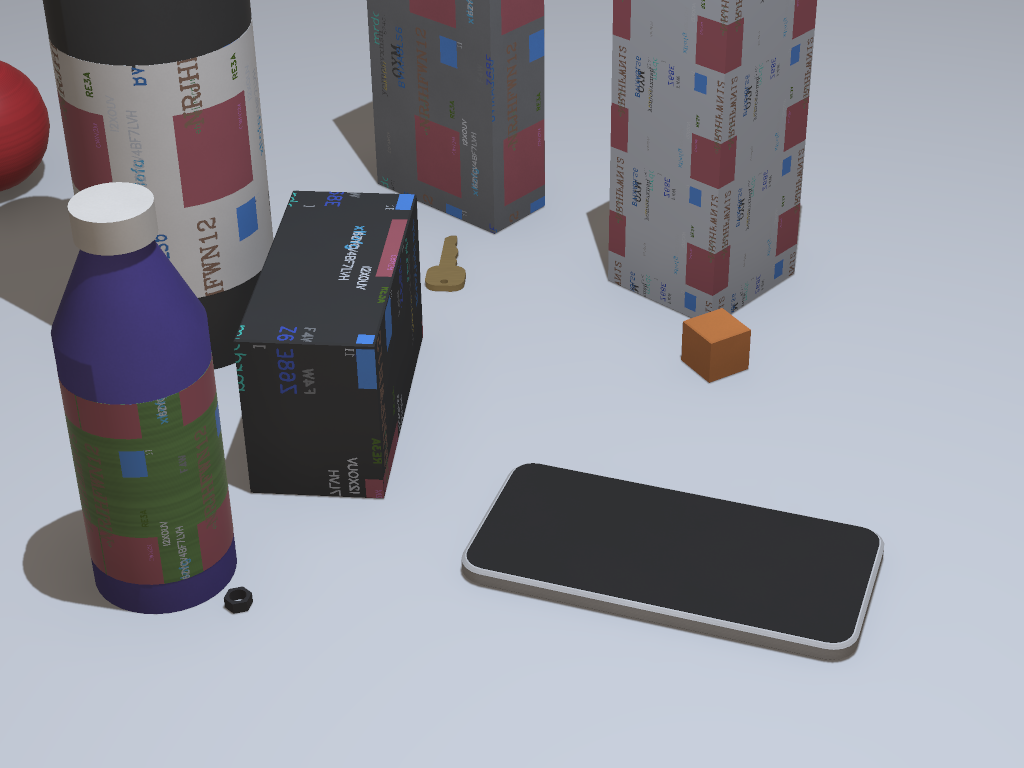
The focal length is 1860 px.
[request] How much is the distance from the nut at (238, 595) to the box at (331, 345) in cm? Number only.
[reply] 11
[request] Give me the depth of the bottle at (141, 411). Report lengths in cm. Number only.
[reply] 67
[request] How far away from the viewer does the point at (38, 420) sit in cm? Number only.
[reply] 84
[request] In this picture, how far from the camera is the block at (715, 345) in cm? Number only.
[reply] 84
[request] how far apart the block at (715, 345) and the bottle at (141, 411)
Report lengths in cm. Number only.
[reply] 28
